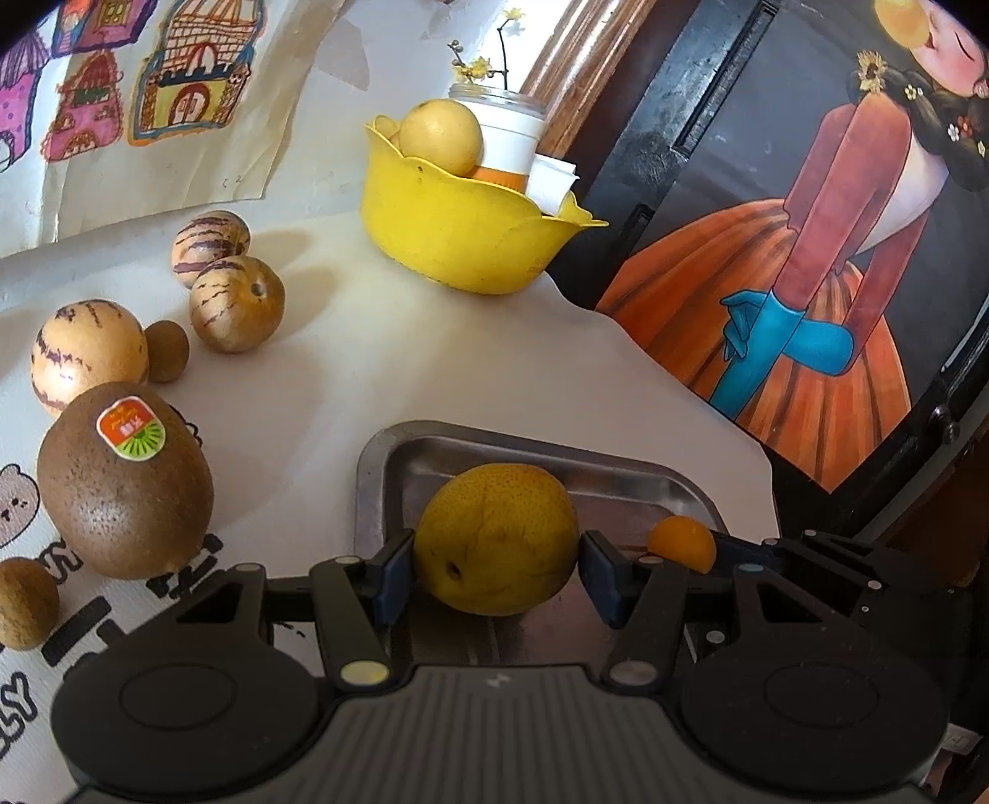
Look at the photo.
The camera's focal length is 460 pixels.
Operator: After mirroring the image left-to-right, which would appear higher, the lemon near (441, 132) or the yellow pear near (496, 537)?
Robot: the lemon
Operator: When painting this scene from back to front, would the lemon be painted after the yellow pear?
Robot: no
